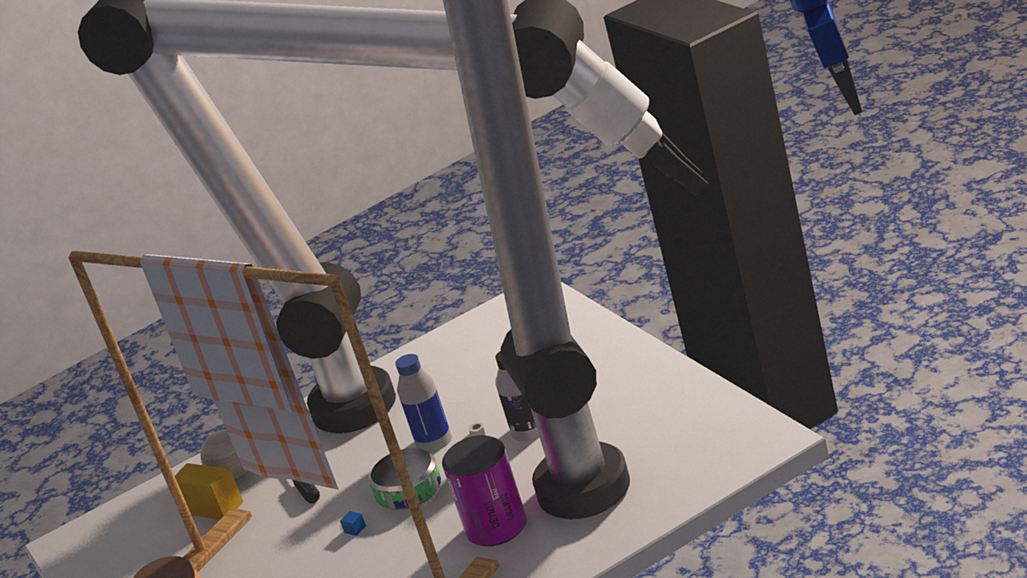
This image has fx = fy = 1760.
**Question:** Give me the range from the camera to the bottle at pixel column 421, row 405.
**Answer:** 219 centimetres

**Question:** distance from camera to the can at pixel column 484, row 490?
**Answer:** 198 centimetres

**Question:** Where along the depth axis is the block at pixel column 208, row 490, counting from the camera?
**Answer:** 219 centimetres

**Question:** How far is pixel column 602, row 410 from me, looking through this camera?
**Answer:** 221 centimetres

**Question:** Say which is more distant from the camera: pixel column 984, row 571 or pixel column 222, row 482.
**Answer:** pixel column 984, row 571

